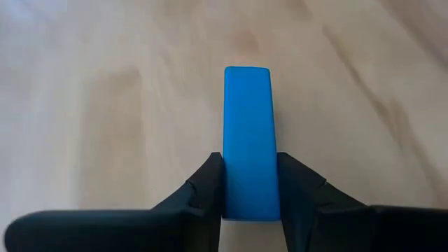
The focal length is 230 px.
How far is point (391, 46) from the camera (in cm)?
14.5
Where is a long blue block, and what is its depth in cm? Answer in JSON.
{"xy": [249, 149], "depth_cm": 10.0}
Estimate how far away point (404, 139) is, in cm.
11.8
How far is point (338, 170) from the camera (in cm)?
11.7
